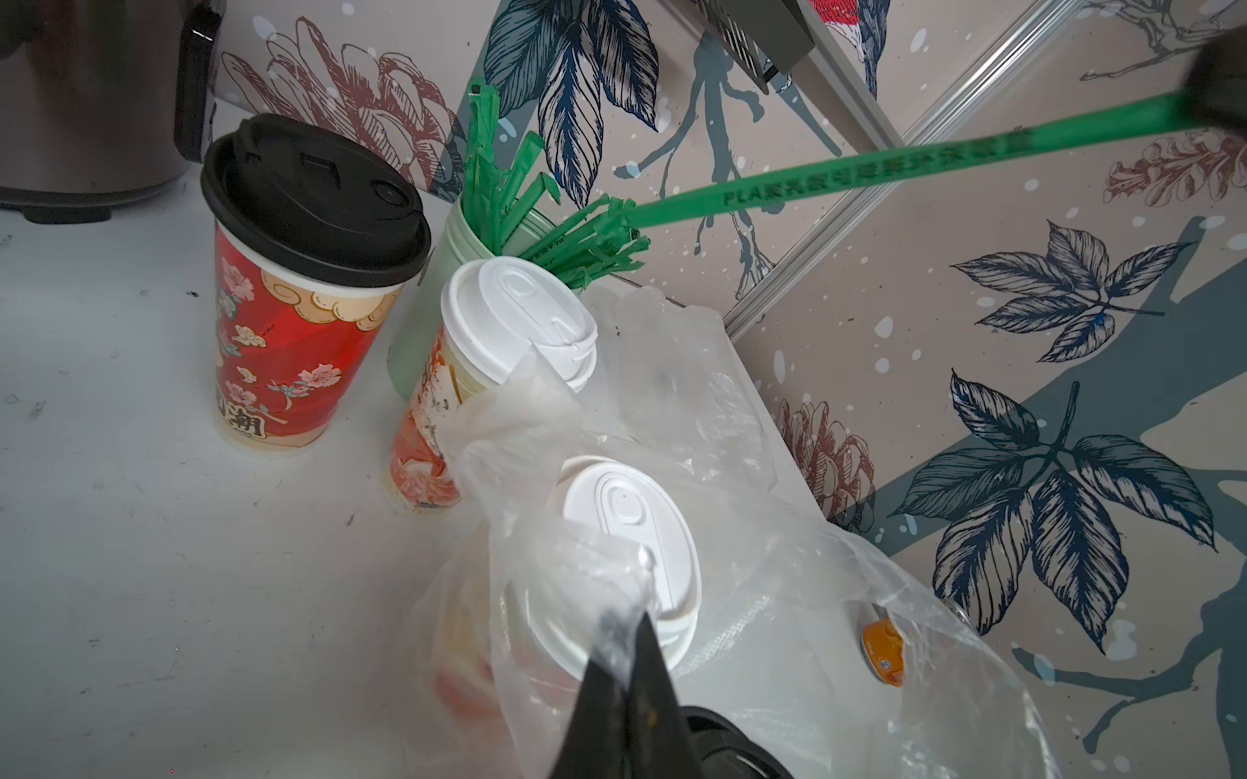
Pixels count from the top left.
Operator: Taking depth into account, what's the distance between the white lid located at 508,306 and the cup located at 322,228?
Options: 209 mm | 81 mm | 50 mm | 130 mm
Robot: 81 mm
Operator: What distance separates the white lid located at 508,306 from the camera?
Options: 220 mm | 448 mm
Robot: 220 mm
